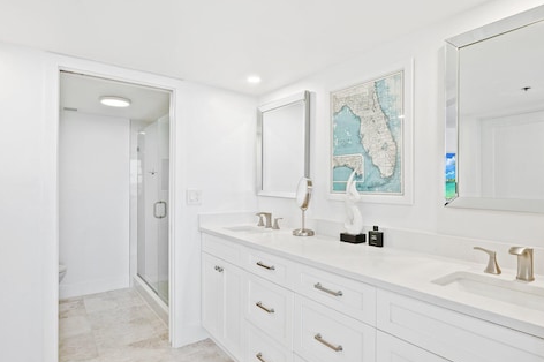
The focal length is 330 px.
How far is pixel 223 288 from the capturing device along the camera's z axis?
2255 mm

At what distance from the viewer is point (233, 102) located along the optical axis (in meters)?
2.87

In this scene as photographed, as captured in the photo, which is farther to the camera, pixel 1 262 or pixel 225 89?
pixel 225 89

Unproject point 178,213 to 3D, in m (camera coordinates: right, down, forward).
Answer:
(-0.73, 0.26, 2.52)

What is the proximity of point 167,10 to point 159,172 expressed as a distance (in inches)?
78.8

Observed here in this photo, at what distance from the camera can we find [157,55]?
84.6 inches

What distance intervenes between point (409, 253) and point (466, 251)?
0.87 ft

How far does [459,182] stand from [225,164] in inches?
70.5

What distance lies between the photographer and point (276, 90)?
281cm

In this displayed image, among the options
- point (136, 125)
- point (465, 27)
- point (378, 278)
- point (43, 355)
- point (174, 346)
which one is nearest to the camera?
point (378, 278)

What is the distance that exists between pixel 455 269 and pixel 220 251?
4.90ft

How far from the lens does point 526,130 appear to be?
1.38 meters

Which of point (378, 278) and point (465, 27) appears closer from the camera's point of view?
point (378, 278)

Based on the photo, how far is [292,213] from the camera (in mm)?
2583

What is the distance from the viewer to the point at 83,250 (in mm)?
3596

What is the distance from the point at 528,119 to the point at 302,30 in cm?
114

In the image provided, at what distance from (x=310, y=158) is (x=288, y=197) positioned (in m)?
0.37

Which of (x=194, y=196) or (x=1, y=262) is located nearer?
(x=1, y=262)

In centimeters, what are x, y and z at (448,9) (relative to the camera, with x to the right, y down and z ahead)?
(83, -80, 160)

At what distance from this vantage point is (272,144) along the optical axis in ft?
9.12

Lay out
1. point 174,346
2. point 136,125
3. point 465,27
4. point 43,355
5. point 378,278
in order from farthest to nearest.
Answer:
point 136,125
point 174,346
point 43,355
point 465,27
point 378,278

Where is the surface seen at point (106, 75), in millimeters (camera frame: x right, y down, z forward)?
(-1128, -710, 2282)

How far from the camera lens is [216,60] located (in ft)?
7.30
